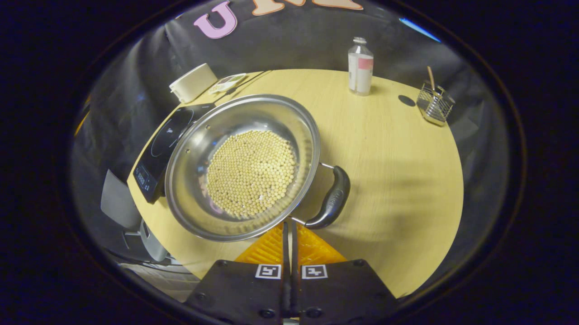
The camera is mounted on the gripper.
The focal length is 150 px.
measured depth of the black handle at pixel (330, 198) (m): 0.14
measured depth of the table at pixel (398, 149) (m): 0.21
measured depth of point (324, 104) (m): 0.30
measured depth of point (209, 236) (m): 0.13
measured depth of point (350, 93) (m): 0.32
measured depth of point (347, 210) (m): 0.18
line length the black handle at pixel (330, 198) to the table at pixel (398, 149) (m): 0.20
